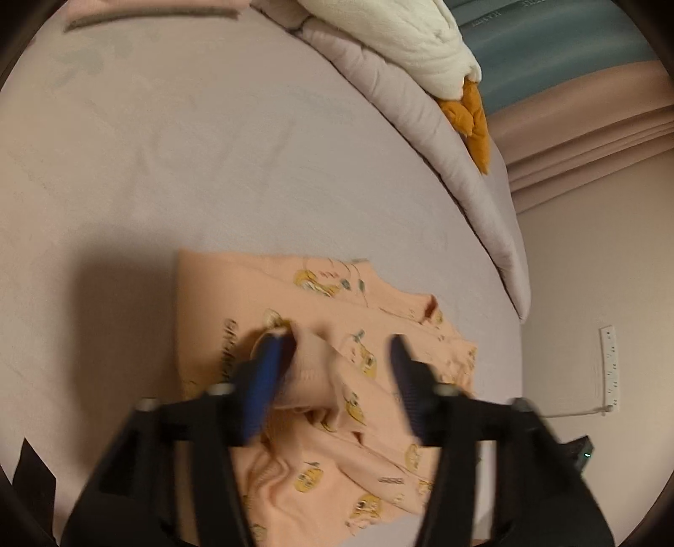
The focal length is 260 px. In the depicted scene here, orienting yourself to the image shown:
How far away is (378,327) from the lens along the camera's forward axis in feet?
0.730

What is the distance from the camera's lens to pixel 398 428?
0.610 ft

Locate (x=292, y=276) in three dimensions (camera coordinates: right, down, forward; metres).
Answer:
(-0.031, 0.000, 0.178)

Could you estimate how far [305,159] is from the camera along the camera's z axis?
228 millimetres

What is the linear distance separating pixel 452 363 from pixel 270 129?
34.2cm

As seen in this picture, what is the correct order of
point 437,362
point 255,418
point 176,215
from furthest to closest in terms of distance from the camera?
point 437,362 > point 176,215 > point 255,418

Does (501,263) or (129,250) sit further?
(501,263)

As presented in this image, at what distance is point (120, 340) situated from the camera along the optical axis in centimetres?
9.7

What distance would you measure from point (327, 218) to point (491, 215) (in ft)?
1.532

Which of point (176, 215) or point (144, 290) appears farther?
point (176, 215)

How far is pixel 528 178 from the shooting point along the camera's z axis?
110.2cm

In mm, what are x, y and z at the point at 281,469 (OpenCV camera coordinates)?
(-35, 121, 128)

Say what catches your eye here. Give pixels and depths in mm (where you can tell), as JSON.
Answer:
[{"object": "power strip", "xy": [611, 366]}, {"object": "rolled pink duvet", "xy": [442, 139], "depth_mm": 406}, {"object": "pale pink bed sheet", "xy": [190, 147], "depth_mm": 149}]

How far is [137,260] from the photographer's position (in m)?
0.113

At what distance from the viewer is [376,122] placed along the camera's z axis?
36.2 cm

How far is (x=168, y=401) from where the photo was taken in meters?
0.106

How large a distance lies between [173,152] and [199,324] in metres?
0.121

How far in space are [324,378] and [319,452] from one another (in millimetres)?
68
